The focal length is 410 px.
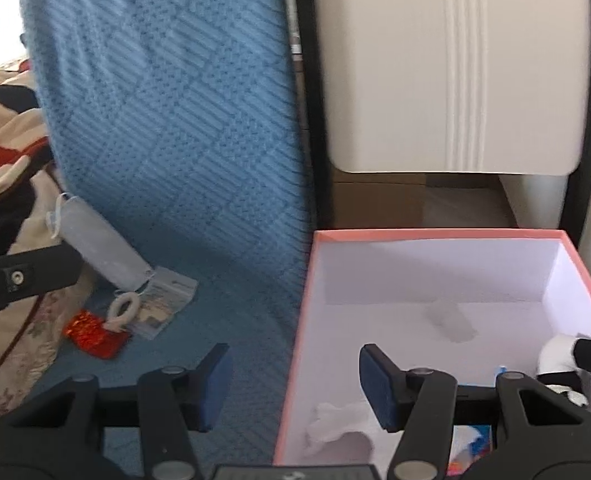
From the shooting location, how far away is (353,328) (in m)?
0.49

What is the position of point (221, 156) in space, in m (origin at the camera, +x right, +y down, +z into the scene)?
(-0.085, -0.097, 0.468)

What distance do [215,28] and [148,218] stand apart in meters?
0.28

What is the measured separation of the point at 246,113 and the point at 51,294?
37.7 cm

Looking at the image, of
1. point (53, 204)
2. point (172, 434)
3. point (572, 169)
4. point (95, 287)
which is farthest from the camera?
point (95, 287)

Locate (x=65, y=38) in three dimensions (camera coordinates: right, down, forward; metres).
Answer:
(-0.286, -0.255, 0.415)

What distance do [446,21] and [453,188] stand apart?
1.04 meters

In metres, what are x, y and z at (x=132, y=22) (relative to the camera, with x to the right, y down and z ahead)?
(-0.183, -0.248, 0.396)

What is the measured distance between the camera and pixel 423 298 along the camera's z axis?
502 mm

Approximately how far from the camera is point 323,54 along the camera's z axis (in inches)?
15.14

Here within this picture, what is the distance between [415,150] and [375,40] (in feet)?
0.41

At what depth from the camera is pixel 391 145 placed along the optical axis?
42.6 centimetres

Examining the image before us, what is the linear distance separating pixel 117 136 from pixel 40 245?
0.19 meters

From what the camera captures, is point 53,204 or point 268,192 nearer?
point 268,192

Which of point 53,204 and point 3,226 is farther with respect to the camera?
point 53,204

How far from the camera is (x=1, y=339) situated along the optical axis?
0.42m

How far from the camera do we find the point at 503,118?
0.39 m

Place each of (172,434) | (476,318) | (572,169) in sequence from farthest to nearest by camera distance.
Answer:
1. (476,318)
2. (572,169)
3. (172,434)

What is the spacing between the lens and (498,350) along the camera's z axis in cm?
43.1

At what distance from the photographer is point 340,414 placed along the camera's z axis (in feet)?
1.32

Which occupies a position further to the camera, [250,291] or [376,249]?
[250,291]

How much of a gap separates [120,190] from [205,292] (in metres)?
0.19

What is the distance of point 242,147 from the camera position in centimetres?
45.3
